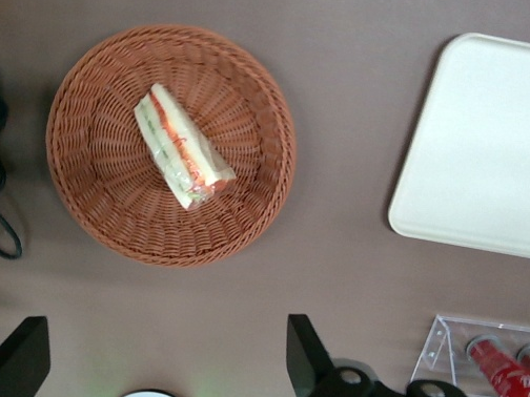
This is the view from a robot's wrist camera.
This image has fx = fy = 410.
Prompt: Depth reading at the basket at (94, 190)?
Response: It's about 52.8 centimetres away.

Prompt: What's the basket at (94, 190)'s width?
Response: Looks like 29.0 centimetres.

